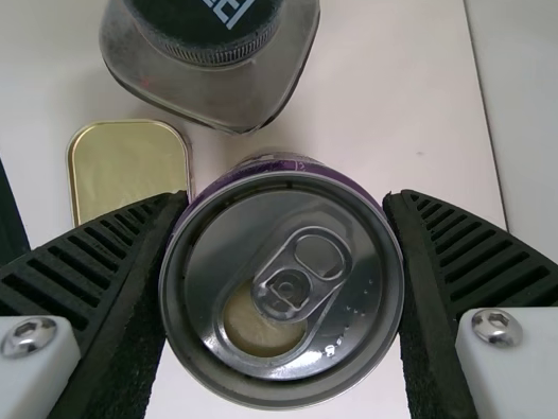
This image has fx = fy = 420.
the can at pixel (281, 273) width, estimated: 5.6 cm.
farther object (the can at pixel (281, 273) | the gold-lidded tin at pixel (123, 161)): The gold-lidded tin.
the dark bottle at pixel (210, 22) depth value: 9.5 cm.
